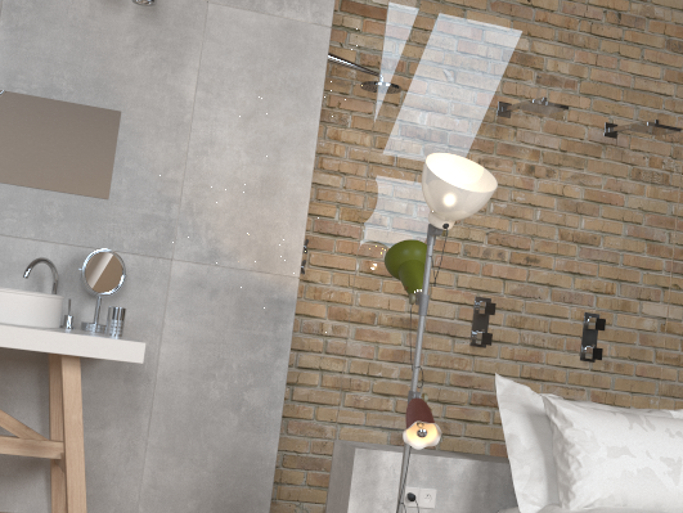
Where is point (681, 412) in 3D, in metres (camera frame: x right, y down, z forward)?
(1.34, 0.61, 4.74)

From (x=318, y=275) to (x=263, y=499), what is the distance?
1.12m

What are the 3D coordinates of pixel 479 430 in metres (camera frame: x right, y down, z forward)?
(0.54, 0.68, 4.62)

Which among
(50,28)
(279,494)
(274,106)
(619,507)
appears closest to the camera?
(619,507)

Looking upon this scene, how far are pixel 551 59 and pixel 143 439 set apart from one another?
2306 millimetres

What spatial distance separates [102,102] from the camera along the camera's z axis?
4699mm

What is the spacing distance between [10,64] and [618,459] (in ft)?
9.13

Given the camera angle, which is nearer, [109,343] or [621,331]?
[109,343]

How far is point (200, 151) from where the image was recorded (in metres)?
4.86

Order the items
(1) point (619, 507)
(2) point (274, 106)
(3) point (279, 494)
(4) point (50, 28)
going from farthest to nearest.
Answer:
1. (3) point (279, 494)
2. (2) point (274, 106)
3. (4) point (50, 28)
4. (1) point (619, 507)

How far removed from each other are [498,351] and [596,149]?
0.94m

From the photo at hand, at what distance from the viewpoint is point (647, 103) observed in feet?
16.1

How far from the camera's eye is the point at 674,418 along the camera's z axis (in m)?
4.39

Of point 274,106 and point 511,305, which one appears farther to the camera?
point 274,106

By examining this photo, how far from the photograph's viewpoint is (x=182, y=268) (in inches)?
190

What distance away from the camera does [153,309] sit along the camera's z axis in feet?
15.7

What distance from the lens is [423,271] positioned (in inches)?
167

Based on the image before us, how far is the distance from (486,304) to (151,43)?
1770 millimetres

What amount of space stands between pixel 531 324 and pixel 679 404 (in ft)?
2.51

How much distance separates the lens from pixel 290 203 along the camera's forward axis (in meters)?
5.01

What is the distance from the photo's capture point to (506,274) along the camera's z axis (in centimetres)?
467

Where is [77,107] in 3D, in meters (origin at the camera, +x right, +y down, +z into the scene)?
(-1.10, -0.62, 4.66)

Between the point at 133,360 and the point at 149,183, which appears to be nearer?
the point at 133,360
